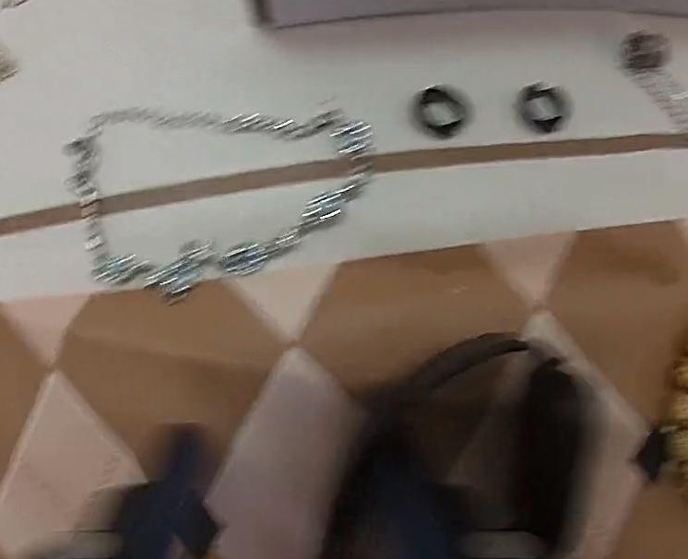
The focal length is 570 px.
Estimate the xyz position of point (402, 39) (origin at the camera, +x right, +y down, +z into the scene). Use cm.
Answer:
(1.7, -6.4, 14.2)

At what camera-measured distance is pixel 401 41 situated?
142 millimetres

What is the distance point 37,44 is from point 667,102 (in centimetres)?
18.8

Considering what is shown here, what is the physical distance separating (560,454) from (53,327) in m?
0.123

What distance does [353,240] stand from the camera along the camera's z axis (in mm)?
135

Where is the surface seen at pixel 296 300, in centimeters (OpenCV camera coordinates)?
(-1.1, 0.5, 13.3)

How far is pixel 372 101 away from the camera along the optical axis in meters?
0.140

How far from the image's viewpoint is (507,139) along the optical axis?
14.0cm

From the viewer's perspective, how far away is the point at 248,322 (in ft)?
0.431

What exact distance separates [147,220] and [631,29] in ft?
0.499

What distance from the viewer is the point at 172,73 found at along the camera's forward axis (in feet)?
0.457

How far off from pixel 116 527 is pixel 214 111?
0.102 meters

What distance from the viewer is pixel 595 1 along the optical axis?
141mm

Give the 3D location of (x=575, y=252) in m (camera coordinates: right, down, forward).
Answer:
(0.060, -0.007, 0.136)

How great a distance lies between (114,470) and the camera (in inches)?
4.95

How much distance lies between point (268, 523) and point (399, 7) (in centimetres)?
13.6

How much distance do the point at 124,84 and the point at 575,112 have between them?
0.402 feet

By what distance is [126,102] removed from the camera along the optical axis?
138 millimetres
